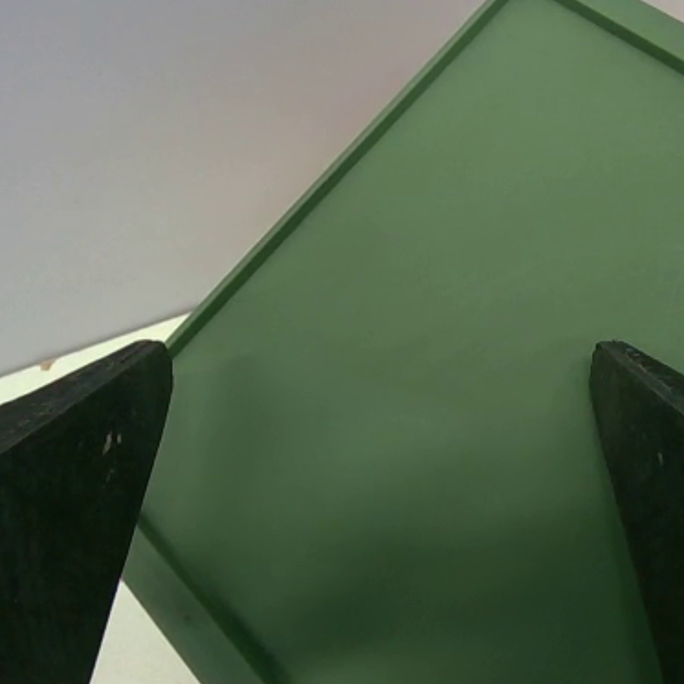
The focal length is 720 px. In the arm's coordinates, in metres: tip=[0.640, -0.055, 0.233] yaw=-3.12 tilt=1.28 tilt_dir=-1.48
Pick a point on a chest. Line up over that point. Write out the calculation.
Chest: pixel (551, 343)
Going straight down, the gripper lands at: (386, 365)
Offset right in the picture: about 0.034 m
Offset up in the picture: about 0.002 m
Picture right, in the arm's axes = (cos(yaw), sin(yaw)) = (cos(-3.12), sin(-3.12)) = (-1.000, -0.022)
Picture up, in the arm's axes = (-sin(yaw), cos(yaw)) = (0.022, -1.000)
Move = offset right * picture right + offset up * picture up = 0.034 * (-1.000, -0.022) + 0.002 * (0.022, -1.000) = (-0.034, -0.003) m
New position = tip + move = (0.640, -0.055) + (-0.034, -0.003) = (0.606, -0.058) m
Length of the move = sqrt((-0.034)^2 + (-0.003)^2) = 0.034 m
Already lined up (within 0.02 m)? 0.034 >= 0.02, so no
